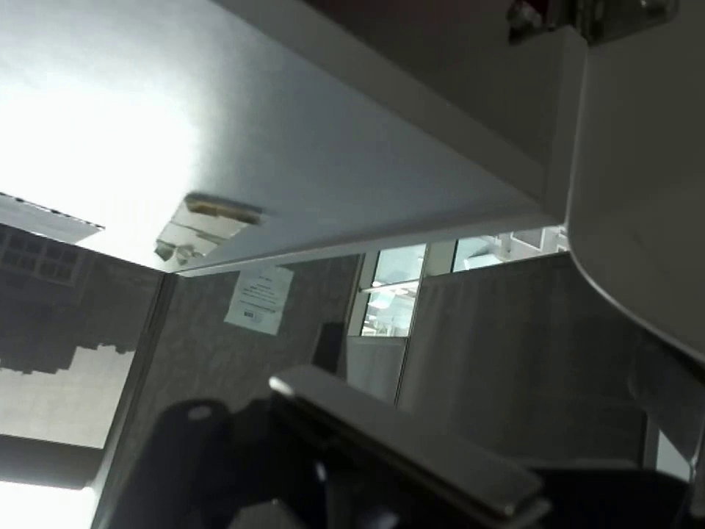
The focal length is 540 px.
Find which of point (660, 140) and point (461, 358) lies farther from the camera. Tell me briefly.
Between point (660, 140) and point (461, 358), the greater distance from the camera belongs to point (461, 358).

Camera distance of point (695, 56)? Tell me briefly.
From where the picture was taken, point (695, 56) is about 13.0 centimetres away.

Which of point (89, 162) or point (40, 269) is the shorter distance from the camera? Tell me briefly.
In the comparison between point (89, 162) and point (40, 269), the closer to the camera is point (89, 162).

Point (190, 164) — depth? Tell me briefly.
Along the camera's viewing axis, point (190, 164) is 15.7 centimetres out.

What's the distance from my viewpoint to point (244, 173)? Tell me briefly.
Measured from the camera, point (244, 173) is 15.5 centimetres away.

